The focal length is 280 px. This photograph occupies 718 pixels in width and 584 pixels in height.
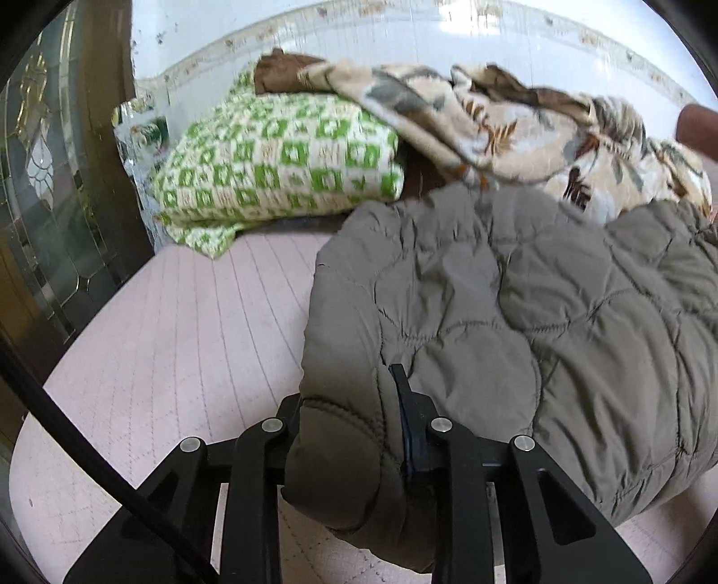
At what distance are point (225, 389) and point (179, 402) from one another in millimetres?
56

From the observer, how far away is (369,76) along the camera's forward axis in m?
0.32

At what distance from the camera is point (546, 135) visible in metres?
0.33

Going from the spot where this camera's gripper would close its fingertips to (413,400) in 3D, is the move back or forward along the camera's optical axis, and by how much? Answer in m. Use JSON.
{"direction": "back", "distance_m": 0.046}

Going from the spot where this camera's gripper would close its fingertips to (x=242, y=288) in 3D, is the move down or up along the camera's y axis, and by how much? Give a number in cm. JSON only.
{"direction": "up", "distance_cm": 5.0}

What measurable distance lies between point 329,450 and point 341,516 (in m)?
0.02

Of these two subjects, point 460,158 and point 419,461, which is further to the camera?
point 460,158

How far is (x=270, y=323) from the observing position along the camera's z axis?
31.1 centimetres

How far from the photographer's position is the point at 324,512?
60mm

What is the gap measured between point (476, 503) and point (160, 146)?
3.098ft

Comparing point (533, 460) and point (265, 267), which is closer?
point (533, 460)

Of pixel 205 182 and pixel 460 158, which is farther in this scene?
pixel 205 182

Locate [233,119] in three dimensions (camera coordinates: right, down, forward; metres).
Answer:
(-0.224, -0.323, 0.381)

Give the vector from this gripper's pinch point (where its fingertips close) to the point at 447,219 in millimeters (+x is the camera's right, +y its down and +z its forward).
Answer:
(69, -97, 70)

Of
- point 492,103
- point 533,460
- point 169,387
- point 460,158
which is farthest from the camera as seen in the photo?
point 492,103

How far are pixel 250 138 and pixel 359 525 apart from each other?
18.18 inches

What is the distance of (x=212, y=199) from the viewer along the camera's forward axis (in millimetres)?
405

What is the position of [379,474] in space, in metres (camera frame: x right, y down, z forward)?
(0.006, 0.048, 0.066)

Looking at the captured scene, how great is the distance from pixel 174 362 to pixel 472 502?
1.071 ft

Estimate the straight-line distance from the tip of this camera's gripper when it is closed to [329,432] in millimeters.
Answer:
60

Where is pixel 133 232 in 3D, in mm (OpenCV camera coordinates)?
(-750, -224, 680)

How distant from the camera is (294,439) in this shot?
0.07 m

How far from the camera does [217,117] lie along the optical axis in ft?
1.36

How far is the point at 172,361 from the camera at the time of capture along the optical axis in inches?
10.49

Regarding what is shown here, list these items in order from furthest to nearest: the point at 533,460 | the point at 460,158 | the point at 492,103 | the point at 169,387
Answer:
1. the point at 492,103
2. the point at 460,158
3. the point at 169,387
4. the point at 533,460

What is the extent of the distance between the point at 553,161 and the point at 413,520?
1.587 ft

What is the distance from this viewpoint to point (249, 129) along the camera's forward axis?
0.35 m
